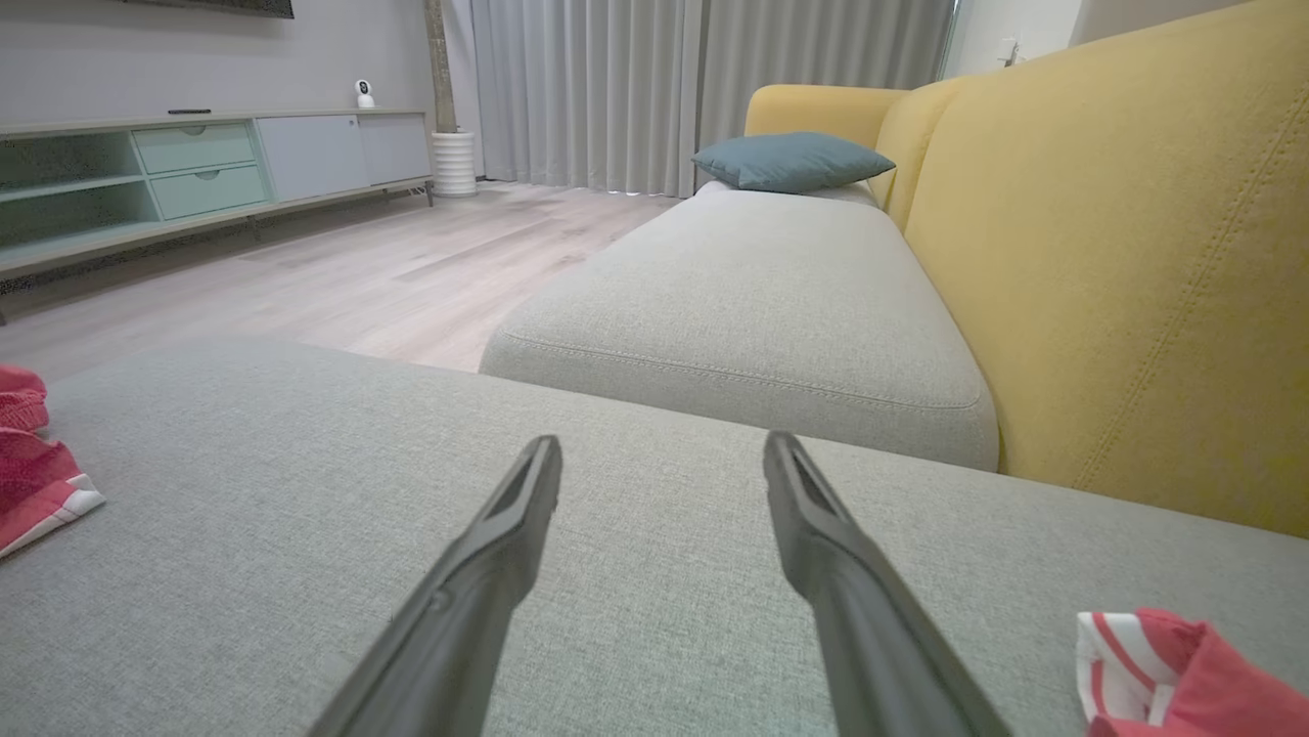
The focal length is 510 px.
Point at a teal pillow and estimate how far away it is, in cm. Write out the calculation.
Location: (802, 162)
Edge pixels: (705, 170), (880, 155)
Apparent span = √((880 - 705)² + (170 - 155)²) = 176 px
Physical span ≈ 51.8 cm
Distance = focal length · physical span / apparent span = 510 · 51.8 / 176 = 150.1 cm
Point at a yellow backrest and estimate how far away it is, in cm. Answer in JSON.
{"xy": [1107, 231], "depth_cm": 39.4}
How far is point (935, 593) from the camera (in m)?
0.21
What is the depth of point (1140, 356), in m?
0.36
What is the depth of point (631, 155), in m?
3.45
